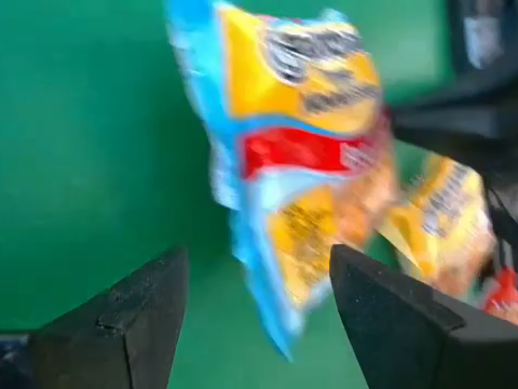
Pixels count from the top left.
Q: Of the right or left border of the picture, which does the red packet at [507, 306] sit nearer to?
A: Right
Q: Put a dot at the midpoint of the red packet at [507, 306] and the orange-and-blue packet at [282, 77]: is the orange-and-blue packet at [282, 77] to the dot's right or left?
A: Left
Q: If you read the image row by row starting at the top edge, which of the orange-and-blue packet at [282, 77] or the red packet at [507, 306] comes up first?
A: The orange-and-blue packet
